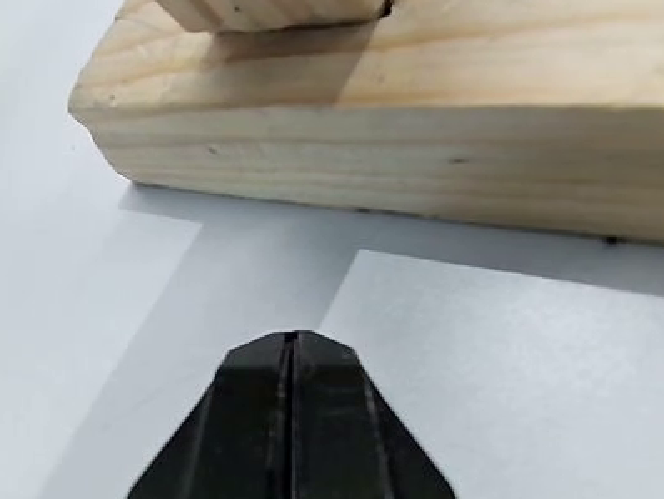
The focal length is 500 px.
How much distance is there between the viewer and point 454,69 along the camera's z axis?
7.8cm

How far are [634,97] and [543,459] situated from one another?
0.048 m

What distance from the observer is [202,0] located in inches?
3.79

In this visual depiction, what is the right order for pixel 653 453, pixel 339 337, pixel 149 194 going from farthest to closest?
pixel 149 194
pixel 339 337
pixel 653 453

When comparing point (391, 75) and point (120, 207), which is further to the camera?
point (120, 207)

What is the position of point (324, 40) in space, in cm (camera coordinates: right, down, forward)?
(-0.2, -3.6, 9.4)

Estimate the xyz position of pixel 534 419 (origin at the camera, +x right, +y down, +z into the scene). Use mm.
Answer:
(29, 25, 74)

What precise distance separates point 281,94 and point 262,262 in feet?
0.112

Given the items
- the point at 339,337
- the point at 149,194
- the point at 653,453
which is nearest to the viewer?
the point at 653,453

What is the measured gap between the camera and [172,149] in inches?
4.52

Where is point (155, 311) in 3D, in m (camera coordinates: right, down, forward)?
(-0.040, 0.014, 0.111)

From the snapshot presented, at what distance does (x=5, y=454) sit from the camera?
101 mm

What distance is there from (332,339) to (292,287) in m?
0.016

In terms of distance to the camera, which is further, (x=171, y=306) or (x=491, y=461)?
(x=171, y=306)

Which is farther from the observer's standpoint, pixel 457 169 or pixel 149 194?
pixel 149 194

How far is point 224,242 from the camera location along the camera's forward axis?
0.377 ft

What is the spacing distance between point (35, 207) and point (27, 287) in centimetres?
2.8

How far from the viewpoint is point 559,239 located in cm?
8.9

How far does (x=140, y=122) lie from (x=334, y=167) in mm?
47

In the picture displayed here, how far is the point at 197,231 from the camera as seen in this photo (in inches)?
4.71

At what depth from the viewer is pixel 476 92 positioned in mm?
74

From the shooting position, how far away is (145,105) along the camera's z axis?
4.23 inches

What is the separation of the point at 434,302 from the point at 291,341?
0.027 meters
